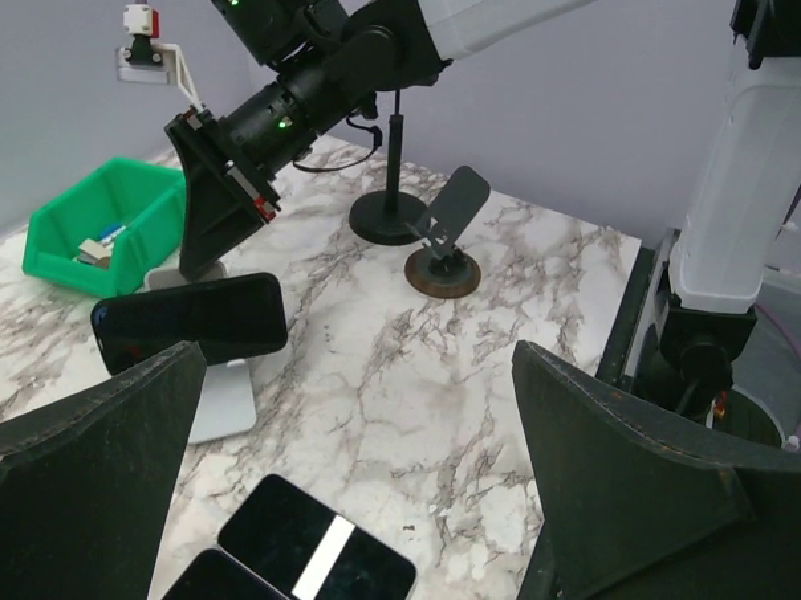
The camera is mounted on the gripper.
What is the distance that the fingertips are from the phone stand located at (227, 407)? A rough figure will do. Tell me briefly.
About 366 millimeters straight-line.
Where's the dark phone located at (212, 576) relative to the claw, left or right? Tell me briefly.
Should be left.
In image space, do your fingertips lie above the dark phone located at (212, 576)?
Yes.
